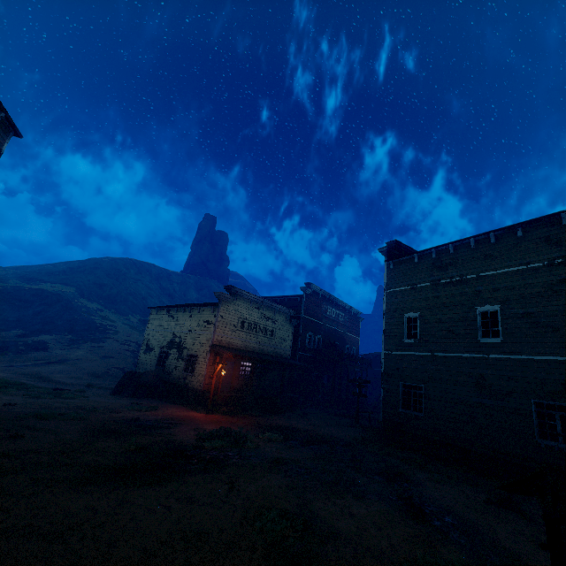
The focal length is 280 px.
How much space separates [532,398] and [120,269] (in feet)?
233

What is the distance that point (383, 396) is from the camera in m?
17.0

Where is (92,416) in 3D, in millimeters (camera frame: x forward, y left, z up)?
(12852, 8655, -6084)

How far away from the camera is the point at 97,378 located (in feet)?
85.8

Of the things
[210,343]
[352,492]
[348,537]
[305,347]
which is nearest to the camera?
[348,537]

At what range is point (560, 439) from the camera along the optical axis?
10516mm

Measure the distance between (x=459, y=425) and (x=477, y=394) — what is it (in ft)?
5.62

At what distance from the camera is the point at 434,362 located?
15.0 metres

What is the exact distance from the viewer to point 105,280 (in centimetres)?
5825

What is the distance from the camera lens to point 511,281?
43.0 feet

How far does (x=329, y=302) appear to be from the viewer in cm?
3603

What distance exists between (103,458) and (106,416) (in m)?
6.13

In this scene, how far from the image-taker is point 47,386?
1923 cm

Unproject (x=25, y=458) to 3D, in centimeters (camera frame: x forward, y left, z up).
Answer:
(750, 684, -465)

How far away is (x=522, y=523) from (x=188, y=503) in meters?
9.10

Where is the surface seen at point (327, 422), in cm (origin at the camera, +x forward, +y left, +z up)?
(2020, -319, -994)

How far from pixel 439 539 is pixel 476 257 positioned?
12645 mm

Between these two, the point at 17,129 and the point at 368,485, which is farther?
the point at 17,129

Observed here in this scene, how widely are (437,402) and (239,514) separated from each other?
1212 cm

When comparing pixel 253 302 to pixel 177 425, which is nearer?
pixel 177 425

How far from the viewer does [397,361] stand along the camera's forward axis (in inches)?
664

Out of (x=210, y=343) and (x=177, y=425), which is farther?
(x=210, y=343)

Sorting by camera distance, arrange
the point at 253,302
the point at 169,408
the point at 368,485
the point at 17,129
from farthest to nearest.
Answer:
1. the point at 253,302
2. the point at 169,408
3. the point at 17,129
4. the point at 368,485
